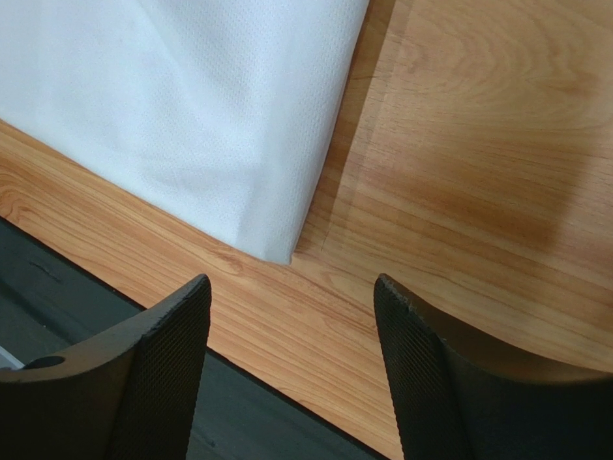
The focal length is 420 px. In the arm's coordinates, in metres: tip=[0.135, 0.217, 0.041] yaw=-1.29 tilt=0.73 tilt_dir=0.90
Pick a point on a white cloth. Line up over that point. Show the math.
White cloth: pixel (179, 88)
Going straight down, the gripper lands at: (330, 250)
Error right in the picture ≈ -0.073 m
Error up in the picture ≈ 0.065 m
Picture right, in the arm's axes = (cos(yaw), sin(yaw)) = (cos(-1.29), sin(-1.29)) = (0.277, -0.961)
Picture up, in the arm's axes = (-sin(yaw), cos(yaw)) = (0.961, 0.277)
Move = error right · picture right + error up · picture up = -0.073 · (0.277, -0.961) + 0.065 · (0.961, 0.277) = (0.042, 0.088) m
Target = tip + move = (0.135, 0.217) + (0.042, 0.088) = (0.177, 0.305) m
Distance to move = √(0.042² + 0.088²) = 0.098 m
Already lined up (within 0.02 m)? 0.098 ≥ 0.02, so no
